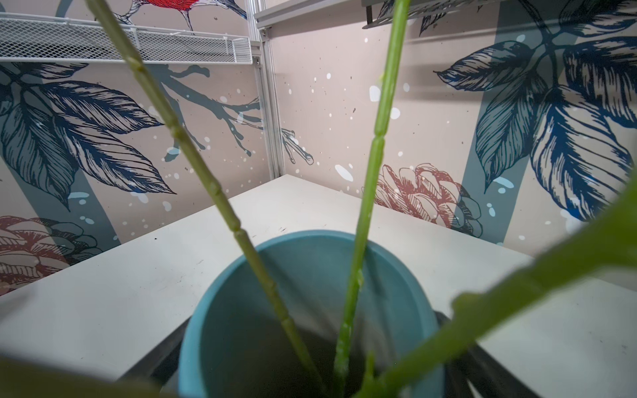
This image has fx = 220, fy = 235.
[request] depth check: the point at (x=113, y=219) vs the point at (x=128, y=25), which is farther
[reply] point at (x=113, y=219)
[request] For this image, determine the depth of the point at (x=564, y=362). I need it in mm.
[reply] 242
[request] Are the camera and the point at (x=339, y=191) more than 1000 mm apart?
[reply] no
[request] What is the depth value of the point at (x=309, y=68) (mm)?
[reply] 587
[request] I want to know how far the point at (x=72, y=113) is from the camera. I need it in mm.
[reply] 424
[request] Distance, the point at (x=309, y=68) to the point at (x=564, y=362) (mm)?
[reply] 661
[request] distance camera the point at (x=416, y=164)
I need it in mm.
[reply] 483
